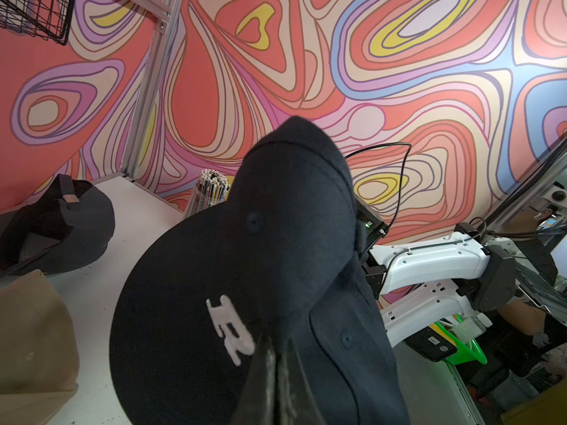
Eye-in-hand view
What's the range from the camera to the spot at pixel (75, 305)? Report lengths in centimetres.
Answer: 39.4 cm
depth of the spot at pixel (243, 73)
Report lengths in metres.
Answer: 0.645 m
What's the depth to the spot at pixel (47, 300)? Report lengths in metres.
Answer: 0.310 m
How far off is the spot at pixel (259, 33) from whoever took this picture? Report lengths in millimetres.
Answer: 607 mm
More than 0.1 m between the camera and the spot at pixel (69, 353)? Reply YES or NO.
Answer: YES
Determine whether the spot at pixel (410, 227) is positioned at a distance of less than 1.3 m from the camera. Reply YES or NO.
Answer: YES
